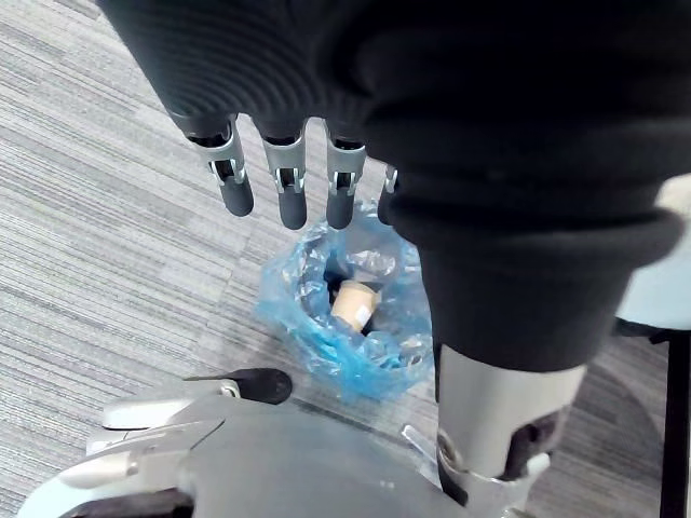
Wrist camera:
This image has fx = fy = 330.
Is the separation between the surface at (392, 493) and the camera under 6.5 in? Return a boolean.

True

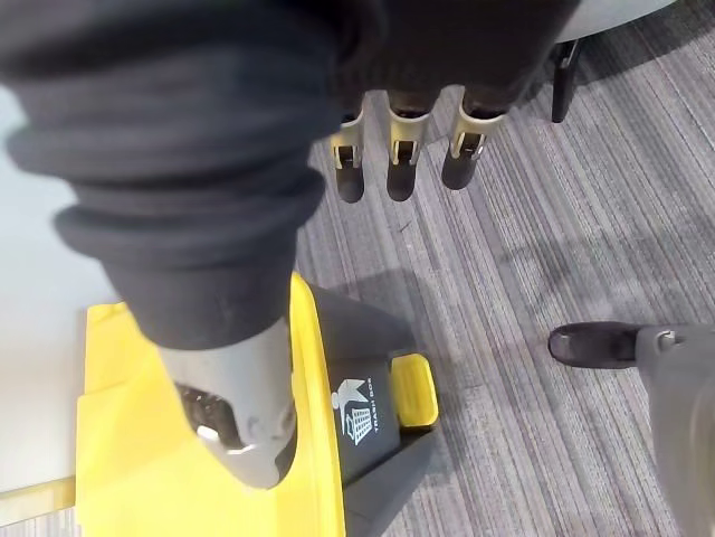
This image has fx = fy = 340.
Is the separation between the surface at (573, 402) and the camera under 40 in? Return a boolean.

True

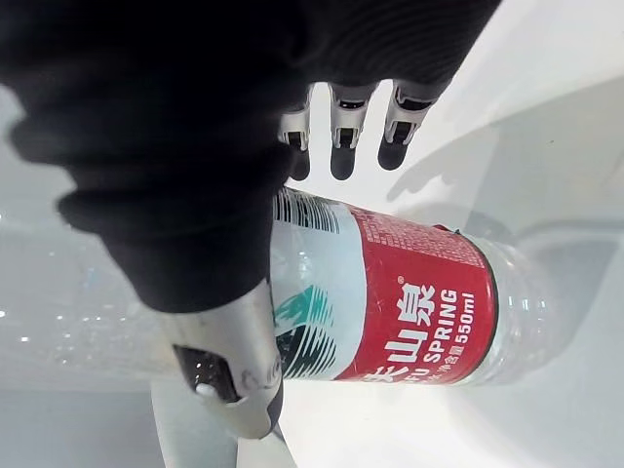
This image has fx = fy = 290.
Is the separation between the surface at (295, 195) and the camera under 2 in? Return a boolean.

False

